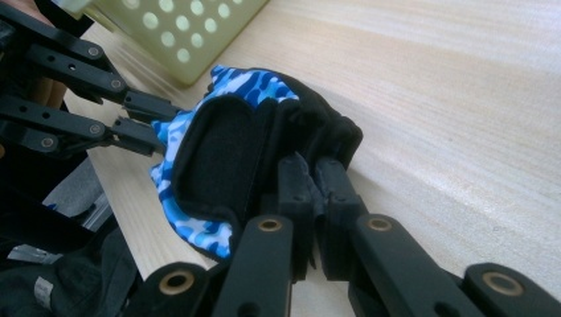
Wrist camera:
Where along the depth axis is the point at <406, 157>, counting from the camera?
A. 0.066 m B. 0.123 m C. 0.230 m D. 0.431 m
B.

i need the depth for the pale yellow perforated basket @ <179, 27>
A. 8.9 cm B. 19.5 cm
B.

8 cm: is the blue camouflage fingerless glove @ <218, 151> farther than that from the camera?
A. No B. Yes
B.

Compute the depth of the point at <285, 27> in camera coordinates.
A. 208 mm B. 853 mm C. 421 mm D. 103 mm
A.

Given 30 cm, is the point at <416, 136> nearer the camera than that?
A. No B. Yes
B.

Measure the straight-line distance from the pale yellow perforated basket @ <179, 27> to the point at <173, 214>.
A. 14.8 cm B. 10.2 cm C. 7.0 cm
A.

